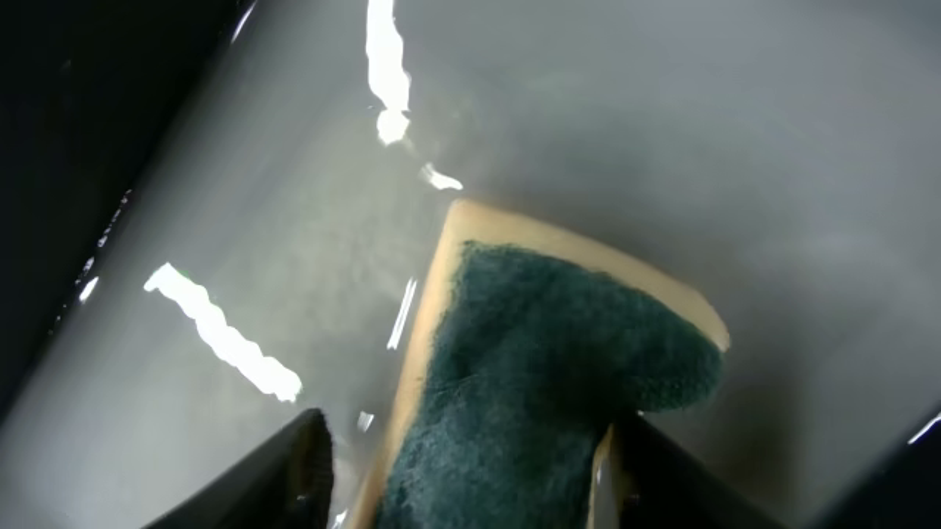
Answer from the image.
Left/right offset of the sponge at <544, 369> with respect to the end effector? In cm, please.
1.3 cm right or so.

